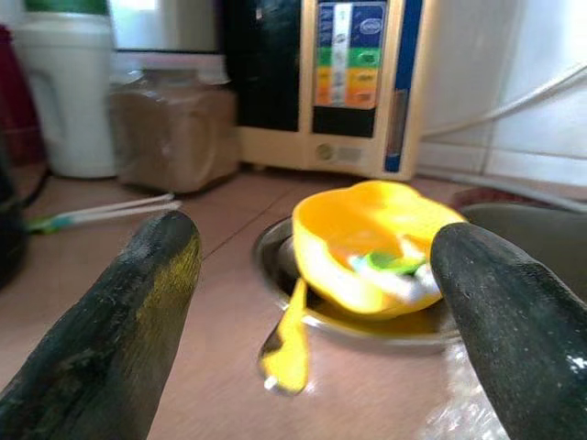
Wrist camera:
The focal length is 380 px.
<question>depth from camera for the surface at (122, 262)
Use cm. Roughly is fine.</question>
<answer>It's roughly 7 centimetres from the lens.</answer>
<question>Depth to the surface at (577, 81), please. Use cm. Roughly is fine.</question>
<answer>The depth is 46 centimetres.</answer>
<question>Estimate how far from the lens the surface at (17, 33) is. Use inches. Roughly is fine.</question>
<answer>15 inches.</answer>
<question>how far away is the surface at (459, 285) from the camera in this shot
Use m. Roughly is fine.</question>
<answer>Somewhere near 0.09 metres.</answer>
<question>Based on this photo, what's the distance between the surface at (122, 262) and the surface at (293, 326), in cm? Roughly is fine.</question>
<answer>11 centimetres</answer>
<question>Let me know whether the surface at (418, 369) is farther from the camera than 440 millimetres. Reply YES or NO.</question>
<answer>NO</answer>
